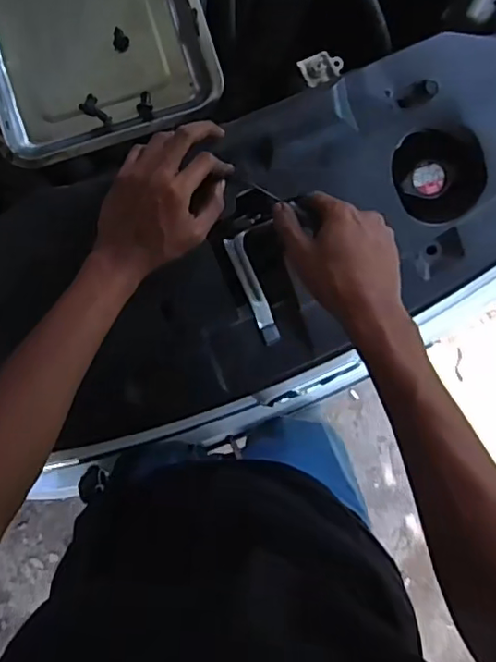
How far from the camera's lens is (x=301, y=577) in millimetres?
469

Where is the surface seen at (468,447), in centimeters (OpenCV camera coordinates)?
(15.5, 7.6, 45.8)

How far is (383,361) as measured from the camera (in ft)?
1.53

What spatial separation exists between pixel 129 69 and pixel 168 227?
0.24m

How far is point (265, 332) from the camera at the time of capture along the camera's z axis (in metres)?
0.60

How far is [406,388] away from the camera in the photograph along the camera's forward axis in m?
0.46

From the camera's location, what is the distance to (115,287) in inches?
19.34

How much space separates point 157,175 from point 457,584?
15.03 inches

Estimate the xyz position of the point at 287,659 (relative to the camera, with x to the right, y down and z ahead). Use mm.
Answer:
(19, 197, 404)

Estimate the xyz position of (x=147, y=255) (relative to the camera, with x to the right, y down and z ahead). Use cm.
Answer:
(-9.4, -7.1, 50.5)

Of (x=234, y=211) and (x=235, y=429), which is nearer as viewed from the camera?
(x=234, y=211)

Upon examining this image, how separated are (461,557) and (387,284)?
0.19 metres

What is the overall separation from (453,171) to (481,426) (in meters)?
1.25

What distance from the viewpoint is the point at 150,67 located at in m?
0.60

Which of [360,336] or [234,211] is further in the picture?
[234,211]

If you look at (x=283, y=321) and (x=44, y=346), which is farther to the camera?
(x=283, y=321)

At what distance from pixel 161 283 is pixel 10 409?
0.744ft

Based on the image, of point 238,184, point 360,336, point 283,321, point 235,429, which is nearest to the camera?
point 360,336

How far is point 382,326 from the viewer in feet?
1.52

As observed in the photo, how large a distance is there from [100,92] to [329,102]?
0.27 meters

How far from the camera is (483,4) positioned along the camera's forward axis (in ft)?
2.20

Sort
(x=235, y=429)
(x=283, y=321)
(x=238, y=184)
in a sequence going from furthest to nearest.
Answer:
(x=235, y=429)
(x=283, y=321)
(x=238, y=184)

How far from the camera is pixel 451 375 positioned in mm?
1691
